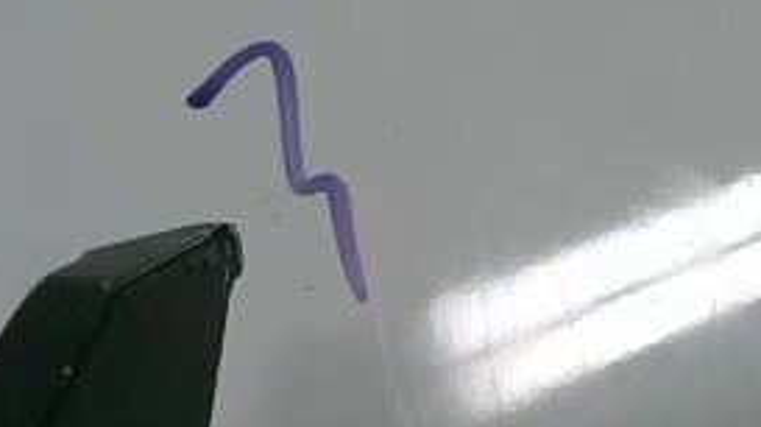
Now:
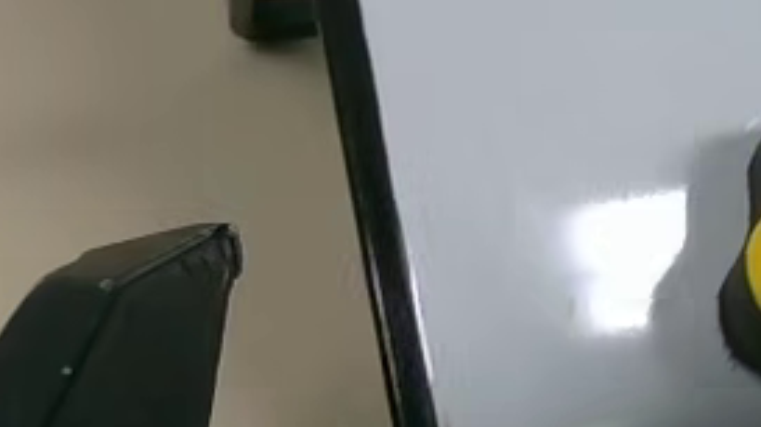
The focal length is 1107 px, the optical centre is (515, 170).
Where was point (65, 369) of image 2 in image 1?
on the gripper
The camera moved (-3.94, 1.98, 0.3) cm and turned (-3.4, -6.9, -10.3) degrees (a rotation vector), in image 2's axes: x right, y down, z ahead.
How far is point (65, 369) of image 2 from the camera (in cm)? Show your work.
Match in image 1: it moves with the camera, so can't triangulate
Depth ≈ 6.9 cm
